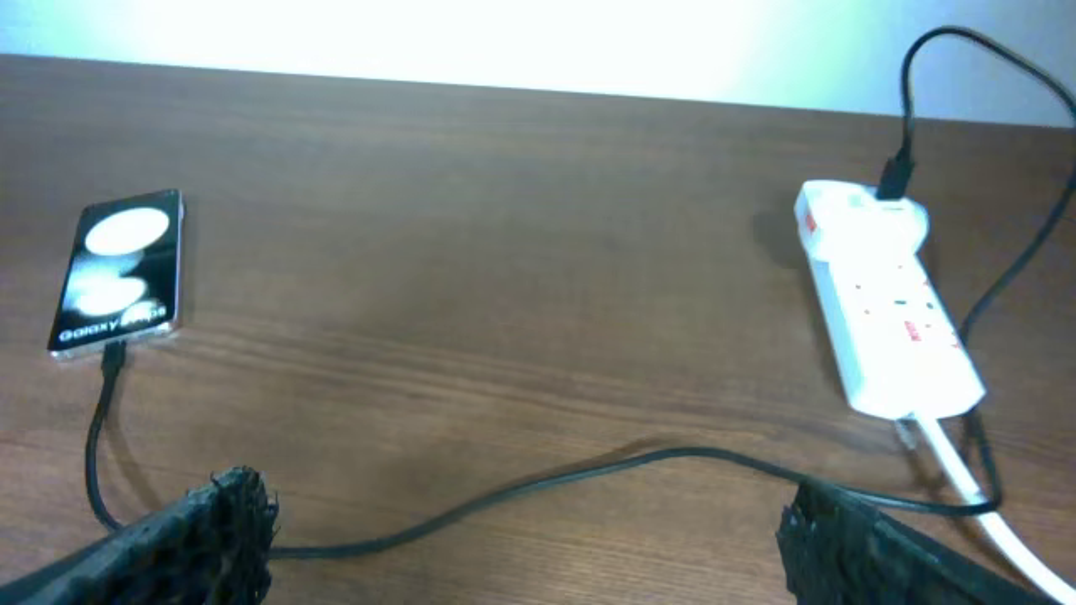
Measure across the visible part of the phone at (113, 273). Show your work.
Real span ≈ 8.1 cm
Edge pixels: (67, 272), (179, 276)
Apparent span = √((179 − 67)² + (276 − 272)²) = 112 px
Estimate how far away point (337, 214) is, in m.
0.437
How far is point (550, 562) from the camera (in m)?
0.245
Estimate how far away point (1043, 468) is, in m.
0.278
